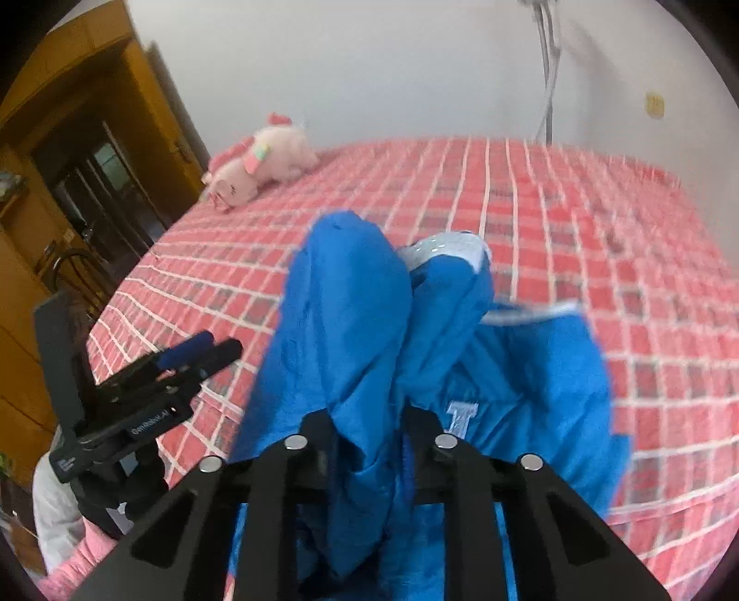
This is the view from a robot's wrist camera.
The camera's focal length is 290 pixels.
The estimated depth of the blue jacket seen at <351, 352> from the camera is ten centimetres.
In this image, the depth of point <548, 112> is roughly sixty-four centimetres.
Seen from the camera, point <496, 261> lies at a depth of thirty-one centimetres.
The depth of point <258, 362> is thirty centimetres.
The distance between the lens and point <538, 289> is twenty-seven centimetres.
The z-distance from the camera to point <305, 479> is seven centimetres.
The range from the camera to point <456, 131> is eighty-nine centimetres.
In camera coordinates, point <198, 243> has a depth of fifty-five centimetres.
